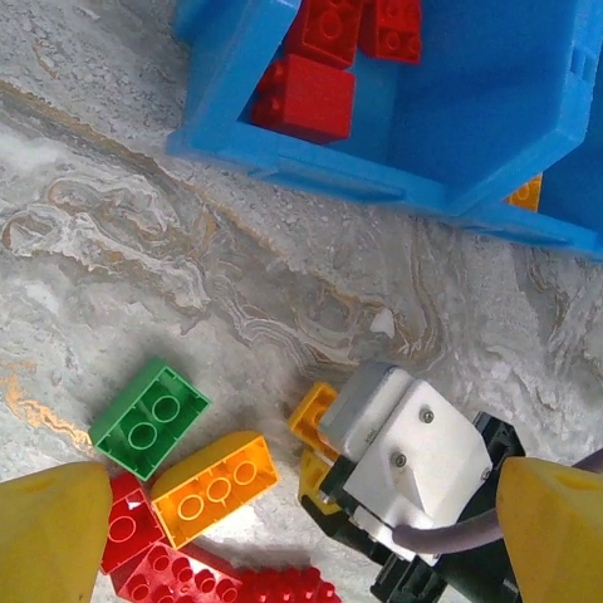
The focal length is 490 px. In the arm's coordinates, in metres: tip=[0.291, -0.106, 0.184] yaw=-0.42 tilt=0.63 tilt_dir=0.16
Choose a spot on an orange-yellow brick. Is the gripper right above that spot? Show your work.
Orange-yellow brick: pixel (222, 476)
Where the gripper would land: (117, 340)
Error right in the image ≈ 0.046 m
Error up in the image ≈ -0.075 m
Image right, in the arm's axes = (cos(yaw), sin(yaw)) = (cos(-0.42), sin(-0.42)) = (0.913, -0.408)
Image up, in the arm's axes = (-sin(yaw), cos(yaw)) = (0.408, 0.913)
Move = error right × image right + error up × image up = 0.046 × (0.913, -0.408) + (-0.075) × (0.408, 0.913) = (0.011, -0.087) m
New position = tip + move = (0.291, -0.106) + (0.011, -0.087) = (0.302, -0.193) m
Distance to move = √(0.011² + (-0.087)²) = 0.088 m
Lined up (within 0.02 m)? 0.088 ≥ 0.02, so no
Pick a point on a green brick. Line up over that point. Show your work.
Green brick: pixel (156, 408)
Where the gripper would land: (117, 340)
Error right in the image ≈ 0.014 m
Error up in the image ≈ -0.033 m
Image right, in the arm's axes = (cos(yaw), sin(yaw)) = (cos(-0.42), sin(-0.42)) = (0.913, -0.408)
Image up, in the arm's axes = (-sin(yaw), cos(yaw)) = (0.408, 0.913)
Move = error right × image right + error up × image up = 0.014 × (0.913, -0.408) + (-0.033) × (0.408, 0.913) = (-0.001, -0.036) m
New position = tip + move = (0.291, -0.106) + (-0.001, -0.036) = (0.290, -0.142) m
Distance to move = √((-0.001)² + (-0.036)²) = 0.036 m
Lined up already (within 0.02 m)? 0.036 ≥ 0.02, so no
